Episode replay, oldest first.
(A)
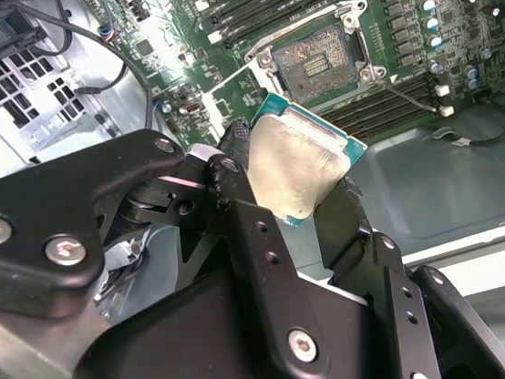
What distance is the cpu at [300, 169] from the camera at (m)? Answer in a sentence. The cpu at [300, 169] appears at a camera distance of 0.143 meters.
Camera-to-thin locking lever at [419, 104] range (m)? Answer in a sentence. In camera coordinates, the thin locking lever at [419, 104] has a depth of 0.305 meters.
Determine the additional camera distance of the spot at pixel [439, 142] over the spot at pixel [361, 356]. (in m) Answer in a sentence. The depth gap between the spot at pixel [361, 356] and the farther spot at pixel [439, 142] is 0.230 meters.
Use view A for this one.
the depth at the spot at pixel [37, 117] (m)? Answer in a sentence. From where the picture was taken, the spot at pixel [37, 117] is about 0.282 meters away.
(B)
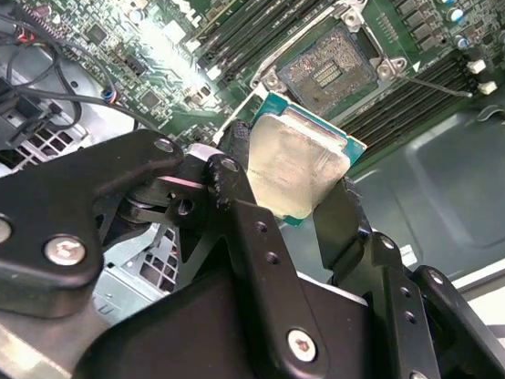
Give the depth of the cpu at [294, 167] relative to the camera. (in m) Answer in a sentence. Seen from the camera, the cpu at [294, 167] lies at a depth of 0.147 meters.
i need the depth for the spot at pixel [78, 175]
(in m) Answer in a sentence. The depth at the spot at pixel [78, 175] is 0.081 meters.
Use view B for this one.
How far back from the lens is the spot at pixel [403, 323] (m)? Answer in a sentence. Along the camera's viewing axis, the spot at pixel [403, 323] is 0.081 meters out.
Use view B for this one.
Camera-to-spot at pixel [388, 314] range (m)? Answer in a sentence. The camera is separated from the spot at pixel [388, 314] by 0.083 meters.
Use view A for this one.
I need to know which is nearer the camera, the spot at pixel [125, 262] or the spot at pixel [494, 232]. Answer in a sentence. Of the two, the spot at pixel [125, 262] and the spot at pixel [494, 232], the one nearest the camera is the spot at pixel [494, 232].
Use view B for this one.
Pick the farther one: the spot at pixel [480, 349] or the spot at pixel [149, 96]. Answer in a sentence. Comparing the spot at pixel [480, 349] with the spot at pixel [149, 96], the object at greater depth is the spot at pixel [149, 96].
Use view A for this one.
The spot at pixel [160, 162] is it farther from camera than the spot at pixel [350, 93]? Nope.
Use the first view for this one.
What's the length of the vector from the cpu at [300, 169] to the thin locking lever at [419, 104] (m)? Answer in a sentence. Measured in 3D, the distance from the cpu at [300, 169] to the thin locking lever at [419, 104] is 0.214 meters.
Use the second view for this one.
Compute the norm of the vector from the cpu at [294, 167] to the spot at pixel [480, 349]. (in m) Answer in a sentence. The segment joining the cpu at [294, 167] and the spot at pixel [480, 349] has a length of 0.087 meters.
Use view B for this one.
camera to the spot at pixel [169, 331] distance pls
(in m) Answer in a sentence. Seen from the camera, the spot at pixel [169, 331] lies at a depth of 0.061 meters.
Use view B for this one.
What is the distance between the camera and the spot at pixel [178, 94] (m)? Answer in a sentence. From the lens, the spot at pixel [178, 94] is about 0.289 meters away.
